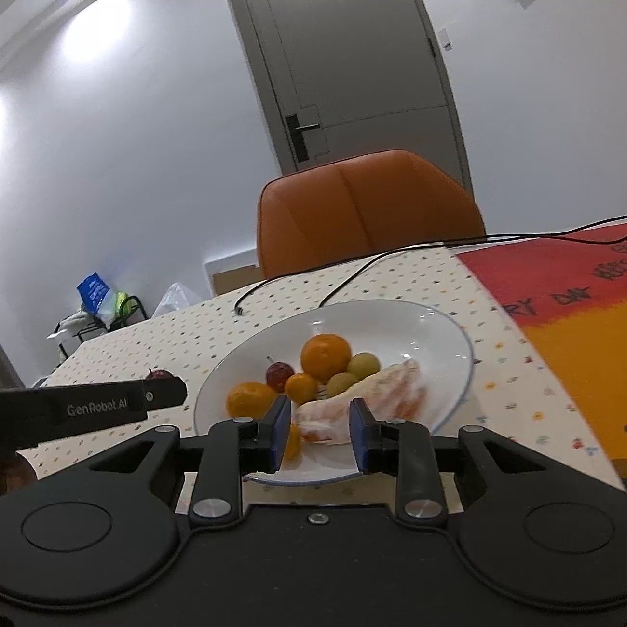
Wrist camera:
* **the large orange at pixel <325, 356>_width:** 3.9cm
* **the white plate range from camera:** 30.4cm
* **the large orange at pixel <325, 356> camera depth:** 28.3cm
